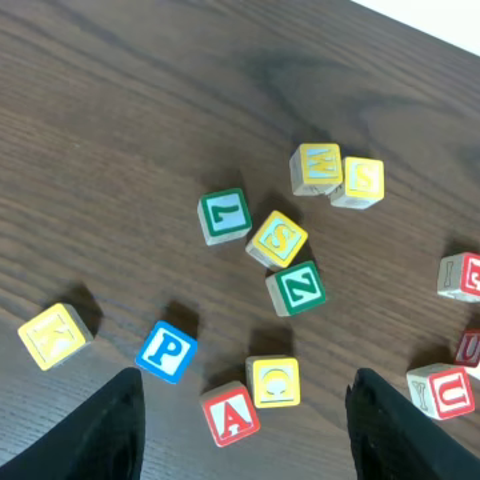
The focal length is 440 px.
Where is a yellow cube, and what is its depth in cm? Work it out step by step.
Position in the image: (276, 242)
Edge pixels: (259, 228), (294, 255)
Size in pixels = sqrt((294 - 259)^2 + (255 - 228)^2) = 44 px
Actual size ≈ 3.0 cm
Depth = focal length * actual size / size in pixels = 440 * 3.0 / 44 = 30.0 cm
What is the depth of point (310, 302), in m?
0.293
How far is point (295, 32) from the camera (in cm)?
36.6
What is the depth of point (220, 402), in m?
0.271
